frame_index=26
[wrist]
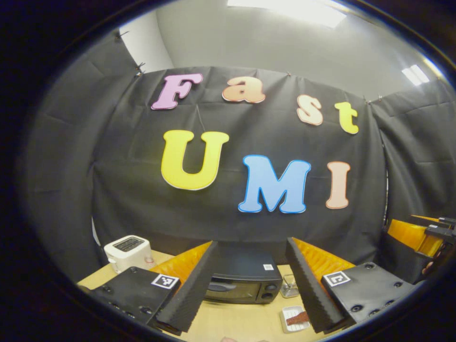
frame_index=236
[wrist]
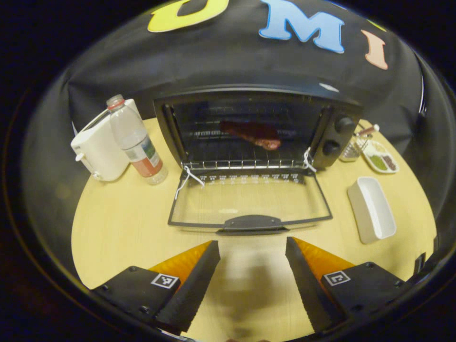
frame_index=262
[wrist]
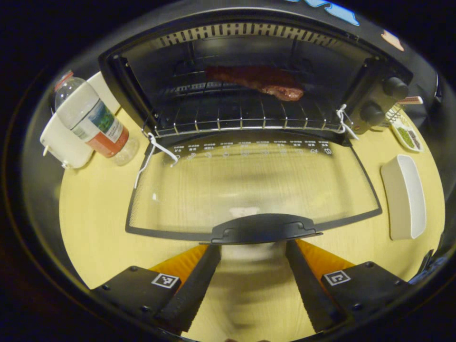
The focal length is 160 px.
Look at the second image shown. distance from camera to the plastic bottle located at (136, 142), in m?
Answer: The camera is 0.237 meters from the plastic bottle located at (136, 142).
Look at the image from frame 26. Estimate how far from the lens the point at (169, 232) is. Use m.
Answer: The point at (169, 232) sits about 0.726 meters away.
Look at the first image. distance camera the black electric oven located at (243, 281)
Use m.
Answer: Roughly 0.339 meters.
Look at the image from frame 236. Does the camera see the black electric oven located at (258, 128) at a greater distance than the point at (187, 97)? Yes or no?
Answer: Yes
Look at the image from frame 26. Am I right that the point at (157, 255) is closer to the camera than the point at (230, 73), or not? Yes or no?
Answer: Yes
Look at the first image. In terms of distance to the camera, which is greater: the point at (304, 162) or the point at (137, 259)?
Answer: The point at (304, 162).
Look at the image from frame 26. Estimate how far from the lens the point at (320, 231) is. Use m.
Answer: The camera is 0.700 meters from the point at (320, 231).
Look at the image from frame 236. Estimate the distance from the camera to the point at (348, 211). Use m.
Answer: Looks like 0.223 meters.
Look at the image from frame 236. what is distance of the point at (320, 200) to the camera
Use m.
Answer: About 0.250 meters from the camera.
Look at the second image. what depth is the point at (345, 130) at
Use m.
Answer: 0.192 meters, roughly.
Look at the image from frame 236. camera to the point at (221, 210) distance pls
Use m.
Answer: The point at (221, 210) sits about 0.263 meters away.
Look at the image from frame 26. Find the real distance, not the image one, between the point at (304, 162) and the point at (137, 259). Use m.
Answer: ~0.961 meters
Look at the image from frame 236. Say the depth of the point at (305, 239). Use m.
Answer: Roughly 0.203 meters.
